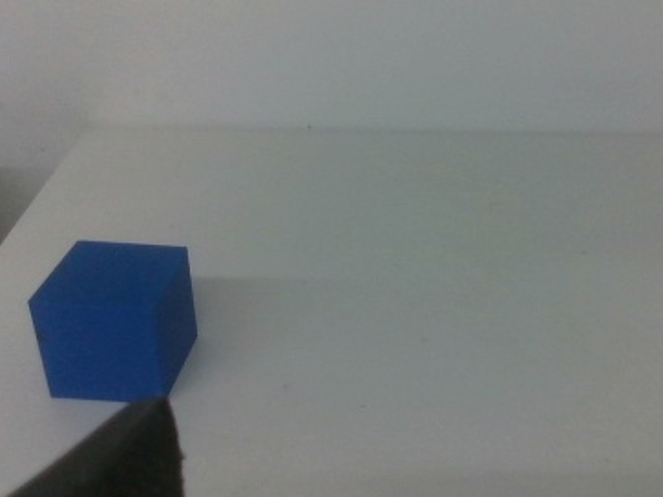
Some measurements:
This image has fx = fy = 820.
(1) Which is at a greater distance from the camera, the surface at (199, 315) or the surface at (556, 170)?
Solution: surface at (556, 170)
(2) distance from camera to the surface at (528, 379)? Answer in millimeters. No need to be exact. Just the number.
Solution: 375
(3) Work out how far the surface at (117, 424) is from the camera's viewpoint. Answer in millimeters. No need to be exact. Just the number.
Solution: 107
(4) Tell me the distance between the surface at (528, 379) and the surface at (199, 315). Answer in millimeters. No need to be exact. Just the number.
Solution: 171
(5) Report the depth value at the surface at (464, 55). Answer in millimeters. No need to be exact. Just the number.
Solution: 598
